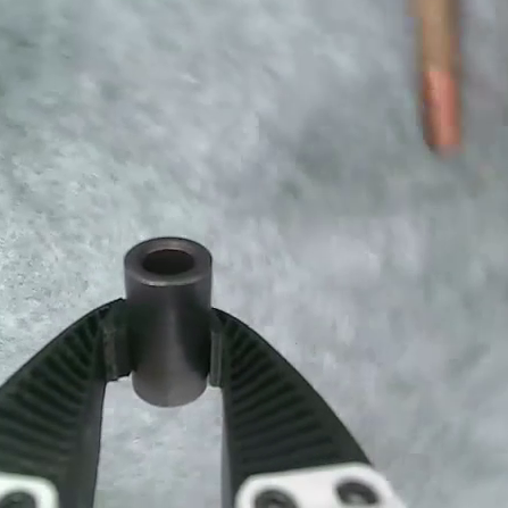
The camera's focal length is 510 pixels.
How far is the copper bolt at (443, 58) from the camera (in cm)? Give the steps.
True size ≈ 1.1 cm
Edge pixels: (419, 58), (459, 58)
Size in the image = 459 - 419 = 40 px
Depth = focal length · true size / size in the image = 510 · 1.1 / 40 = 14.0 cm
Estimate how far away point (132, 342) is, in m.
0.123
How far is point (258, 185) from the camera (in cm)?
17.1
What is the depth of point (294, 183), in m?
0.171
